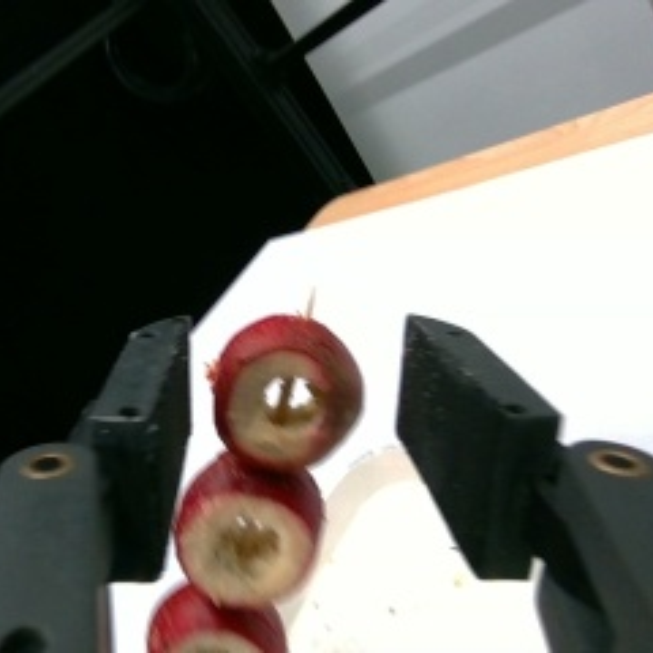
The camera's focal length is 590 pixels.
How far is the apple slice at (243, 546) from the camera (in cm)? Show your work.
Physical size ~ 2.8 cm
Endpoints: (231, 604), (261, 469)
Size in the image = sqrt((261 - 231)**2 + (604 - 469)**2) = 138 px
Distance from the camera = focal length * physical size / size in the image = 590 * 2.8 / 138 = 12.0 cm
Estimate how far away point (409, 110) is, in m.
1.685
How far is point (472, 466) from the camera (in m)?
0.080
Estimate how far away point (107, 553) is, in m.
0.064
